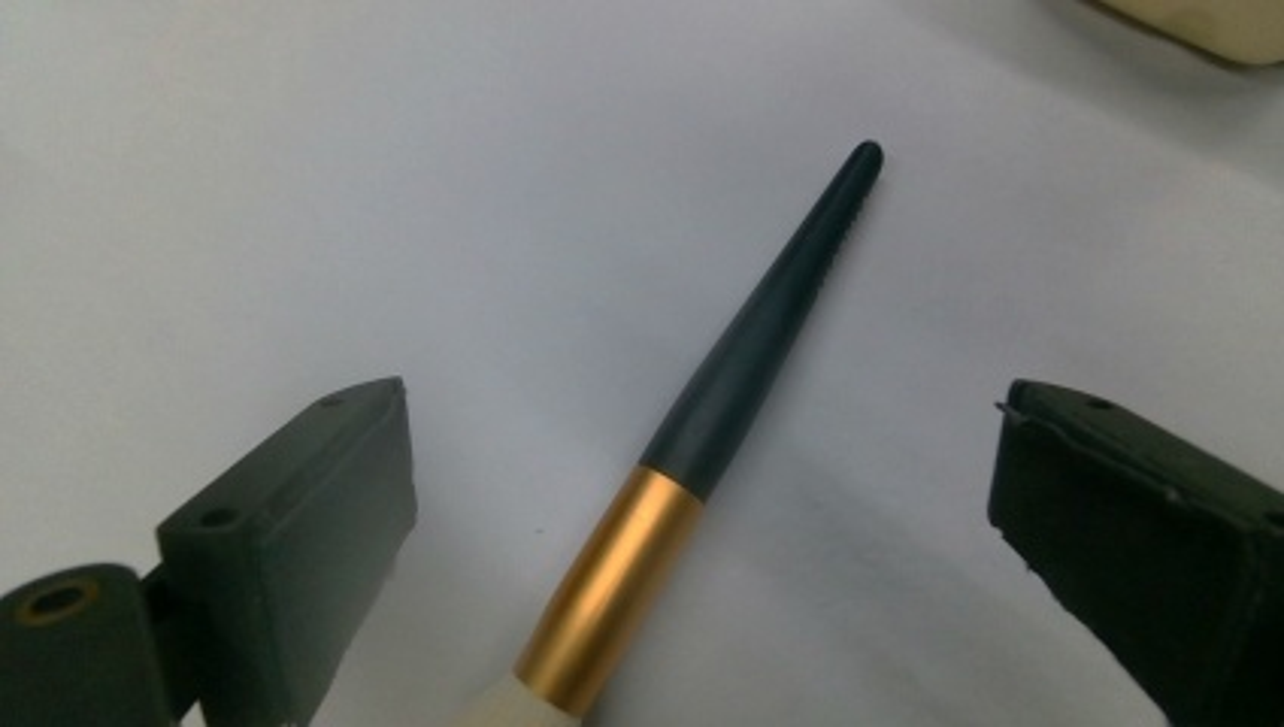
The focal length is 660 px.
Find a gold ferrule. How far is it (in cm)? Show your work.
Position in the image: (613, 583)
Edges: (570, 567), (643, 610)
Apparent size = sqrt((643 - 570)^2 + (610 - 567)^2) = 85 px
Actual size ≈ 1.6 cm
Depth = focal length * actual size / apparent size = 660 * 1.6 / 85 = 12.4 cm
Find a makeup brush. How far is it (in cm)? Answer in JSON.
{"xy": [540, 695], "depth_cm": 11.8}
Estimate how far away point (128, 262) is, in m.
0.185
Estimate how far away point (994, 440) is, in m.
0.144
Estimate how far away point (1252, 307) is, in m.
0.147
